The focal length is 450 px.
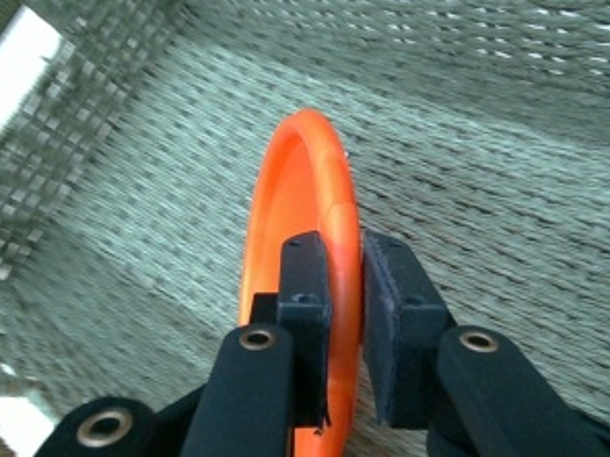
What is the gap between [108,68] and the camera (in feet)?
1.016

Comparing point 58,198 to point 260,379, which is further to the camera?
point 58,198

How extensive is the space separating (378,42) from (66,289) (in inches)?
9.97

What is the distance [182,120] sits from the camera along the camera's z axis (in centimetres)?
30.8

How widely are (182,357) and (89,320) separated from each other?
0.076m

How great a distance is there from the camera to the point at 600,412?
0.175 metres

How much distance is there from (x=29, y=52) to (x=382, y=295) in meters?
0.296

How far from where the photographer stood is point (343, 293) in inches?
3.53

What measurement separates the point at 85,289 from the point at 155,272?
0.181 ft

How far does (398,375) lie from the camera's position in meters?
0.074

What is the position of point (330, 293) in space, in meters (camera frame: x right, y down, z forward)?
(0.005, 0.013, 0.090)

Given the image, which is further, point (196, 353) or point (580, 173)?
point (196, 353)

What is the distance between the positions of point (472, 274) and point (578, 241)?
46mm

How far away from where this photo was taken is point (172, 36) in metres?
0.339

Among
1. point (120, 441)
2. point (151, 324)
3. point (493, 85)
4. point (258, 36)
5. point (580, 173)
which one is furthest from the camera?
point (258, 36)

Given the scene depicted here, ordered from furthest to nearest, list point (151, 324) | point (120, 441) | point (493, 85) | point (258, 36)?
point (258, 36) > point (151, 324) > point (493, 85) > point (120, 441)

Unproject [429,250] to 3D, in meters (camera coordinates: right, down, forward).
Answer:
(0.061, 0.011, 0.219)

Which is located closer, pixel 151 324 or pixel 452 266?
pixel 452 266

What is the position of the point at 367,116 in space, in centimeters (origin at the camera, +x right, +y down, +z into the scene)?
(3.6, -6.4, 25.7)

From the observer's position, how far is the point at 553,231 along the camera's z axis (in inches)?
7.98

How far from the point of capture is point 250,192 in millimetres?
268

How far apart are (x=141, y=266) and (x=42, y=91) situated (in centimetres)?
12.9

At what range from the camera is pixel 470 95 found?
9.38 inches
